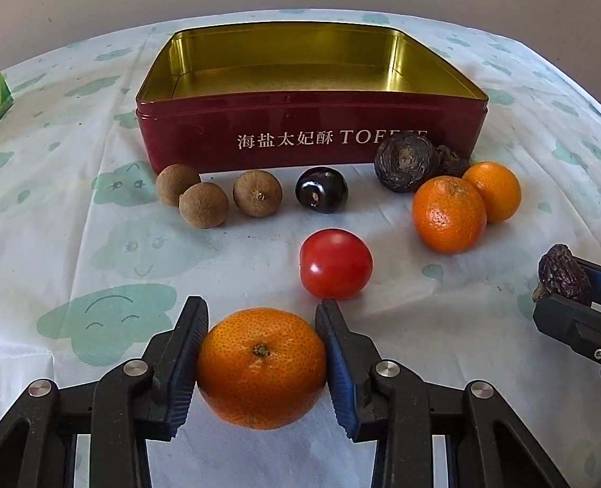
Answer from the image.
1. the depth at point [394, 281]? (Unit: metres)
0.153m
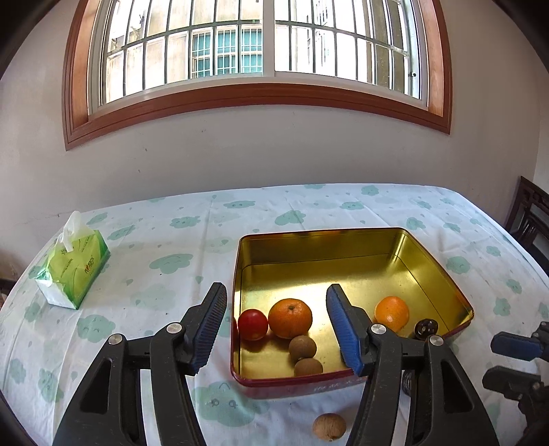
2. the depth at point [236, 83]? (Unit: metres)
0.544m
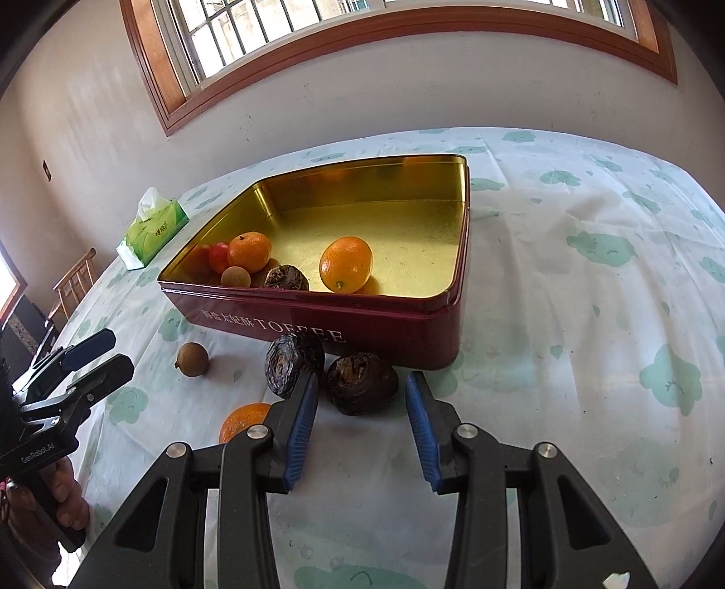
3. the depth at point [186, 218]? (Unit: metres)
0.442m
